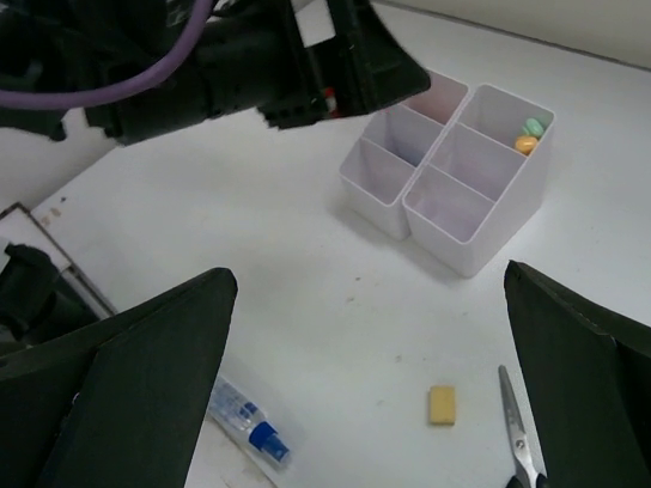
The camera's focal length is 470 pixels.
1. To get to the white organizer at <434, 171> in this view, which way must the bottle at <230, 408> slide, left or right?
Right
2. Will moving the gripper forward by 600 millimetres overshoot the white organizer at <434, 171> at the fingertips? Reply YES or NO.
YES
3. moving the gripper 100 millimetres forward: do the fingertips end up short of the bottle at <230, 408>? Reply YES or NO.
NO
4. In the displayed image, does the bottle at <230, 408> lie down or up relative to the white organizer at <434, 171>?
Down
